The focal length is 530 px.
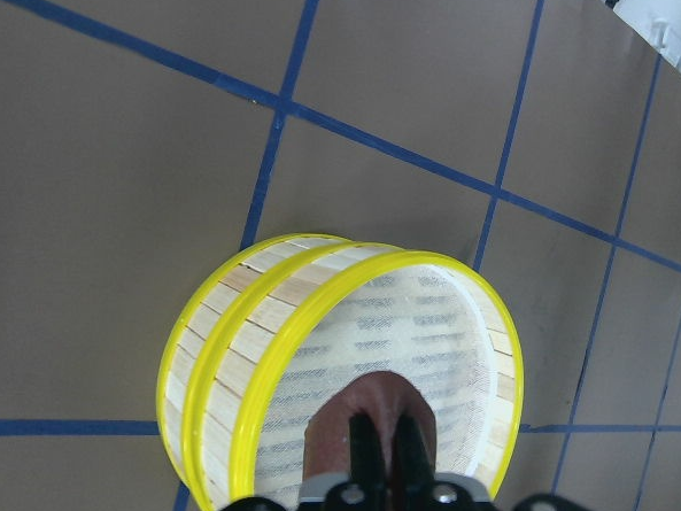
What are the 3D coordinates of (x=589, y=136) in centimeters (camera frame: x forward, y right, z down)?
(59.4, 27.9, -13.4)

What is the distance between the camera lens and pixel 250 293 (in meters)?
0.319

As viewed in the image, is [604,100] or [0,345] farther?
[604,100]

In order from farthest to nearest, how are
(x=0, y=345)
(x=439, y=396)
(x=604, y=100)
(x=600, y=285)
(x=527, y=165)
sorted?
(x=600, y=285), (x=604, y=100), (x=527, y=165), (x=439, y=396), (x=0, y=345)

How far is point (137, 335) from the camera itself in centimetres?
34.8

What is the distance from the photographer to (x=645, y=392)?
0.755 meters

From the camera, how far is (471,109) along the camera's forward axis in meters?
0.487

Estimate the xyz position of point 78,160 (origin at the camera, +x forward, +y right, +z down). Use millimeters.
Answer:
(314, -155, -56)

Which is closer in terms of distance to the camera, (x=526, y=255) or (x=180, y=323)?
(x=180, y=323)

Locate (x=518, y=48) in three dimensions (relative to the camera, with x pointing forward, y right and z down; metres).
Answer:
(0.510, 0.171, -0.199)

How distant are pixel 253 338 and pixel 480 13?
36.7 centimetres

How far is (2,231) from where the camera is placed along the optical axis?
0.299 meters

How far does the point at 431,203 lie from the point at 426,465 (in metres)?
0.366

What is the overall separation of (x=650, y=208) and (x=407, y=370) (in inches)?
19.91

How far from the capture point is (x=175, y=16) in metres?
0.333

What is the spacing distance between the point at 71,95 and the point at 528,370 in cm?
51.3

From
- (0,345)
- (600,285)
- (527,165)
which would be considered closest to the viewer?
(0,345)

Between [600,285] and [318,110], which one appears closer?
[318,110]

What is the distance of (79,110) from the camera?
0.311 metres

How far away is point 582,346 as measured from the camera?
2.123ft

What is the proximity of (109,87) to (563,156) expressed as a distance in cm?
45.6

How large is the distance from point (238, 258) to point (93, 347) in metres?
0.107

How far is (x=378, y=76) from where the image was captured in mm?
424
